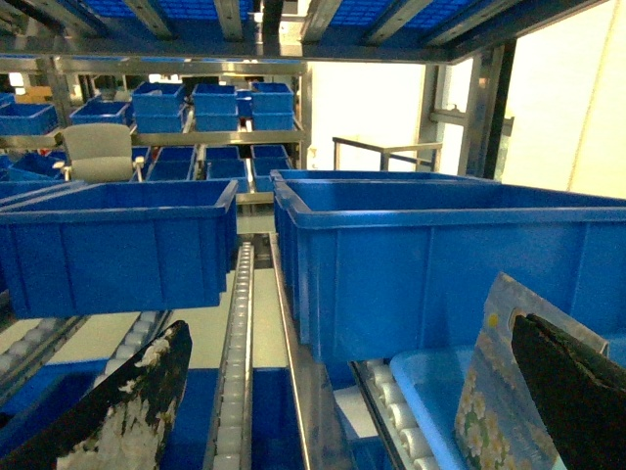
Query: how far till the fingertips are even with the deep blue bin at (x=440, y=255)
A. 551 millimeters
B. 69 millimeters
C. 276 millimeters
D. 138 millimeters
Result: C. 276 millimeters
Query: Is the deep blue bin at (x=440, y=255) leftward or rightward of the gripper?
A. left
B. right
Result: B. right
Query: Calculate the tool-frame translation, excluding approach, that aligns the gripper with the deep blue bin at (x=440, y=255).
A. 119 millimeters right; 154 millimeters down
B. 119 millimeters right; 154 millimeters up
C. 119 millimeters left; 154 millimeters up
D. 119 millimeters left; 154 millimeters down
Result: A. 119 millimeters right; 154 millimeters down
